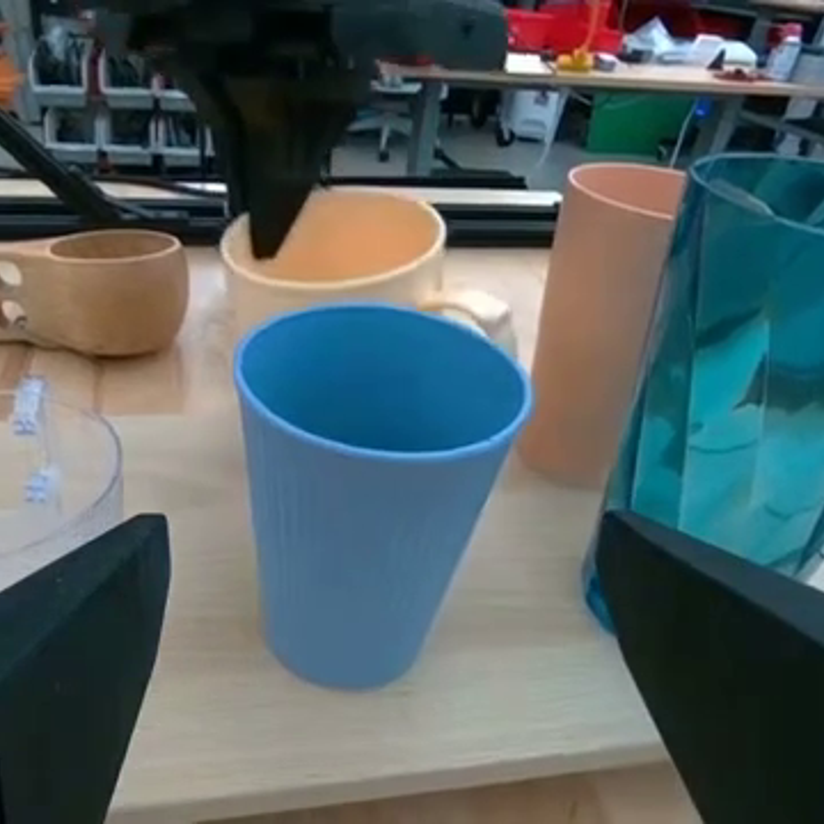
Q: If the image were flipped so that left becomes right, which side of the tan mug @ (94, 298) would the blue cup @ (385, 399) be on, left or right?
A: left
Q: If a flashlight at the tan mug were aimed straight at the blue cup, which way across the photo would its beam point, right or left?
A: right
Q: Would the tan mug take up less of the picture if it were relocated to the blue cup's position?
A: no
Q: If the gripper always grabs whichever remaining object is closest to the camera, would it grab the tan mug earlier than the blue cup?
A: no
